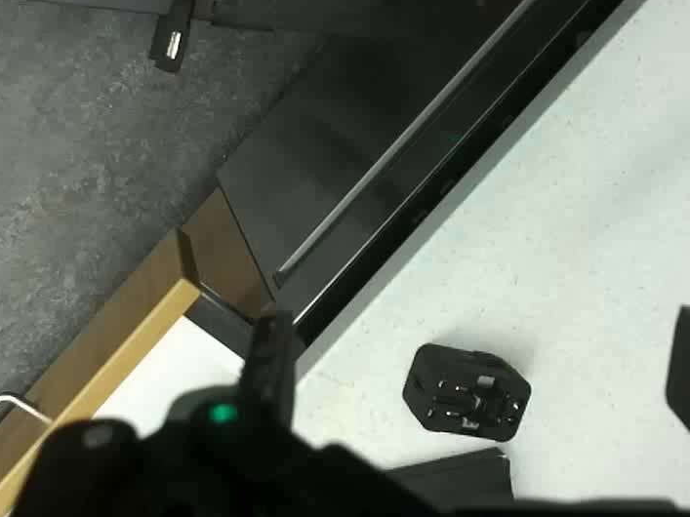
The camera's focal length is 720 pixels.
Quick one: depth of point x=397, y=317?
50.1 centimetres
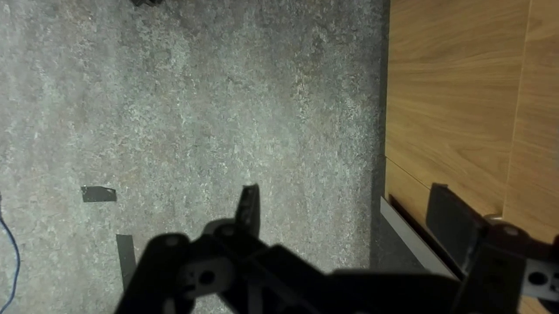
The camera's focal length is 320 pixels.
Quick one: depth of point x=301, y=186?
96.3 centimetres
